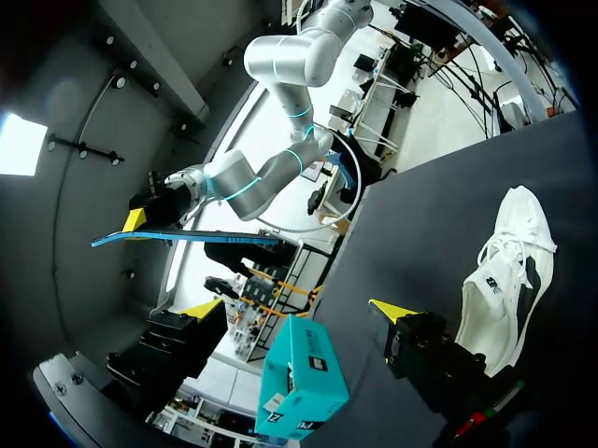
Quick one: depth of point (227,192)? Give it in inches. approximately 17 in
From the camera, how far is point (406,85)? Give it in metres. approximately 2.94 m
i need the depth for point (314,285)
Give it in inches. approximately 134 in
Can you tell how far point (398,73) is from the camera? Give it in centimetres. approximately 287 cm
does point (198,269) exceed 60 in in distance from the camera yes
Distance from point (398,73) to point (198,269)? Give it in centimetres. approximately 583 cm
